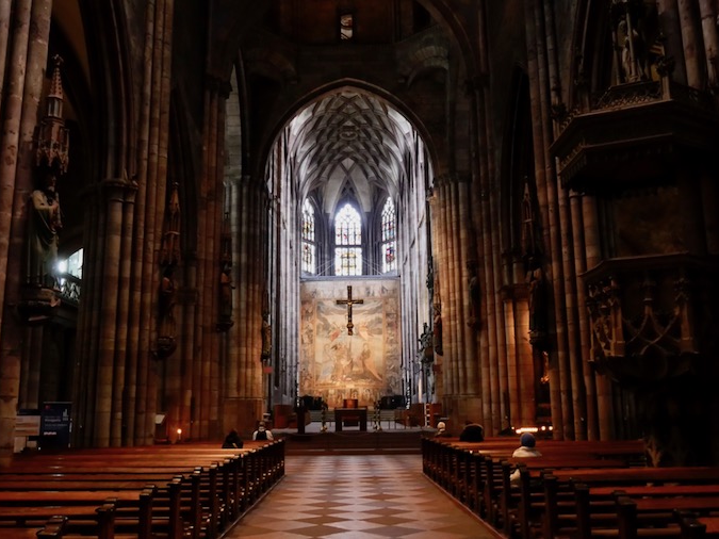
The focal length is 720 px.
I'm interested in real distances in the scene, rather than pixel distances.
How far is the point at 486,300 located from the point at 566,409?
7.72 metres

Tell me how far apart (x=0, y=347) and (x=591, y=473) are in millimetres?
6542

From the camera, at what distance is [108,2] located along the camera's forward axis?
12.8 m

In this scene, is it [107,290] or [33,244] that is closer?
[33,244]

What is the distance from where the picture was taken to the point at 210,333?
769 inches

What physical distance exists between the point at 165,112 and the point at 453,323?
48.4 ft

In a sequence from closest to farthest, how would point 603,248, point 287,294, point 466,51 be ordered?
point 603,248, point 466,51, point 287,294

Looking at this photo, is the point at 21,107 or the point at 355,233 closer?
the point at 21,107

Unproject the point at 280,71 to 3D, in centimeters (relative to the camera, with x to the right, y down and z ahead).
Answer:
(-314, -787, 2862)

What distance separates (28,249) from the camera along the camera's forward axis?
28.4 ft

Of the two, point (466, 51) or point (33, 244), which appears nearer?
point (33, 244)

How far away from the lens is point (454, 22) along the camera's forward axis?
22868 millimetres

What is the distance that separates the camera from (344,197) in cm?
5605

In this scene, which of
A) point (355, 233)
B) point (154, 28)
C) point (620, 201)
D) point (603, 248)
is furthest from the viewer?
point (355, 233)

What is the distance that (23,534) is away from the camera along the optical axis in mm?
3484

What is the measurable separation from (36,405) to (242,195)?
1084 centimetres

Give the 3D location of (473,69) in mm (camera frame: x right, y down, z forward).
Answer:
(3431, -6016, 21717)

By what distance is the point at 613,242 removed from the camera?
11725 millimetres

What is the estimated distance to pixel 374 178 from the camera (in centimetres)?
5342

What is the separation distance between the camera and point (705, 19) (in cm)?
847

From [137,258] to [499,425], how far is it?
1051 cm

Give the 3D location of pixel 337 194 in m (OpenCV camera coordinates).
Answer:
(-1.73, -5.82, 55.70)

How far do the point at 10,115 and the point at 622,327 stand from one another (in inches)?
284
